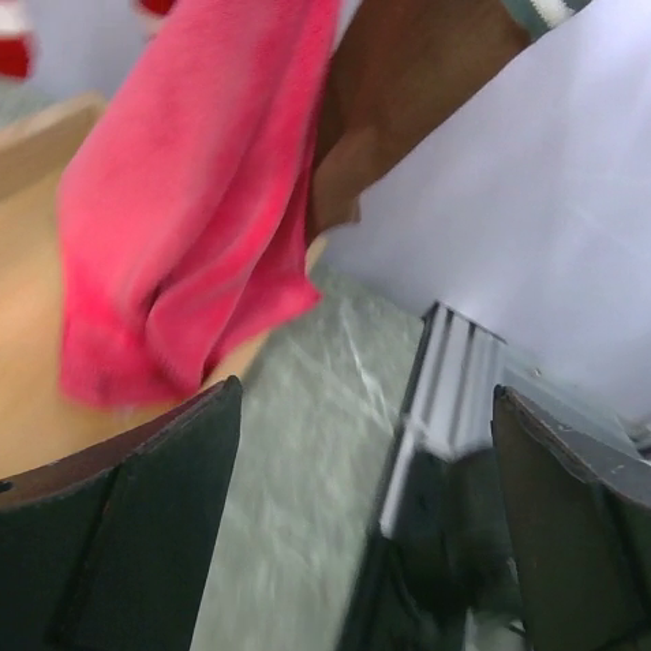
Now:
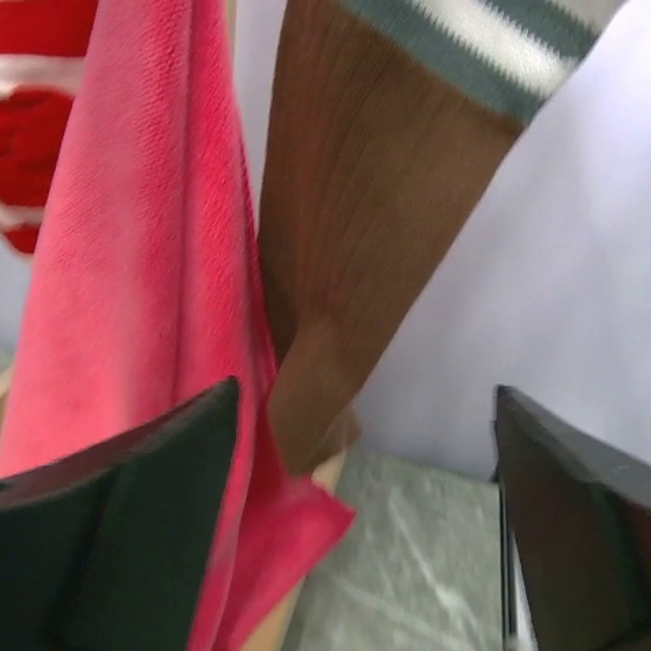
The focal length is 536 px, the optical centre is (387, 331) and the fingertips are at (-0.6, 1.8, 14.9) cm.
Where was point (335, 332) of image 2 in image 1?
[376, 137]
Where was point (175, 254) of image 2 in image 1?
[284, 51]
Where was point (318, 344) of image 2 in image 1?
[361, 143]
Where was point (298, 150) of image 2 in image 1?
[390, 9]
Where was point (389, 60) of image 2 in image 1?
out of view
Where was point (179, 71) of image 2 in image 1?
out of view
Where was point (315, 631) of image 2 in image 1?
[271, 370]
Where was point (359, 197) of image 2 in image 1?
[421, 55]
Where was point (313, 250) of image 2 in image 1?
[378, 80]
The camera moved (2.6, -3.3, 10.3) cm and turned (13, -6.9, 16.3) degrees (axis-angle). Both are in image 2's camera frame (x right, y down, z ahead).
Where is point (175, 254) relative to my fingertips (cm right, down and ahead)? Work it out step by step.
Match in image 1: (284, 51)
Lens distortion: small
Corrected for the turn = (284, 51) rotated by (-13, 6.9, -16.3) degrees = (304, 221)
Parallax in x = 304 - 175 = 129 px
Pixels from centre = 304 - 387 = -83 px
Depth = (focal length × move right - pixels from centre × move ahead) / parallax = (536 × 2.6 - (-83) × 10.3) / 129 = (1393.6 - (-854.9)) / 129 = 2248.5 / 129 = 17.4 cm
Right of the camera = (x - centre x) × depth / focal length = (175 - 387) × 17.4 / 536 = -6.9 cm
Down from the camera = (y - centre y) × depth / focal length = (254 - 331) × 17.4 / 536 = -2.5 cm
Offset = (right, down, depth) - fingertips = (-6.9, -2.5, 17.4) - (-0.6, 1.8, 14.9) = (-6.3, -4.3, 2.5) cm
If I closed now, would that point be between the fingertips? no
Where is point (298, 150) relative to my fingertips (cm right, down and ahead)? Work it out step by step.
Match in image 1: (390, 9)
Lens distortion: small
Corrected for the turn = (390, 9) rotated by (-13, 6.9, -16.3) degrees = (385, 158)
Parallax in x = 385 - 298 = 87 px
Pixels from centre = 385 - 387 = -2 px
Depth = (focal length × move right - pixels from centre × move ahead) / parallax = (536 × 2.6 - (-2) × 10.3) / 87 = (1393.6 - (-20.6)) / 87 = 1414.2 / 87 = 16.3 cm
Right of the camera = (x - centre x) × depth / focal length = (298 - 387) × 16.3 / 536 = -2.7 cm
Down from the camera = (y - centre y) × depth / focal length = (150 - 331) × 16.3 / 536 = -5.5 cm
Offset = (right, down, depth) - fingertips = (-2.7, -5.5, 16.3) - (-0.6, 1.8, 14.9) = (-2.1, -7.3, 1.4) cm
If I closed now, would that point be between the fingertips? no
